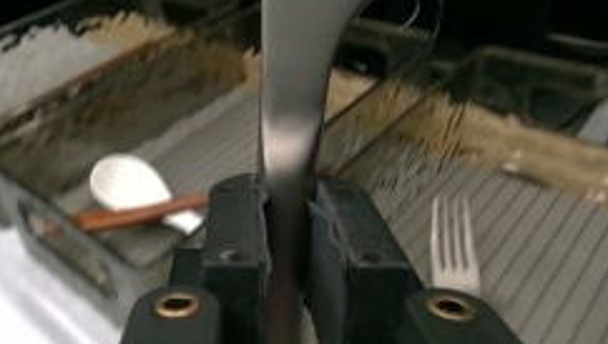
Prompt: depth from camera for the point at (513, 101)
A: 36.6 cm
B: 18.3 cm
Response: A

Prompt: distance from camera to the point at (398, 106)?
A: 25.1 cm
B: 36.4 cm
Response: B

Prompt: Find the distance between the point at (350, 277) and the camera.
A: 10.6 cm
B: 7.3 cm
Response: B

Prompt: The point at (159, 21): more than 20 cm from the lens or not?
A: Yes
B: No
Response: A

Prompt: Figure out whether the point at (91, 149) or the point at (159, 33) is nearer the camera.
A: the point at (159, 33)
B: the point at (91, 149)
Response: B

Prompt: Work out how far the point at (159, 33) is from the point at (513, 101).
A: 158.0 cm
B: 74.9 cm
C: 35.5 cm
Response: C

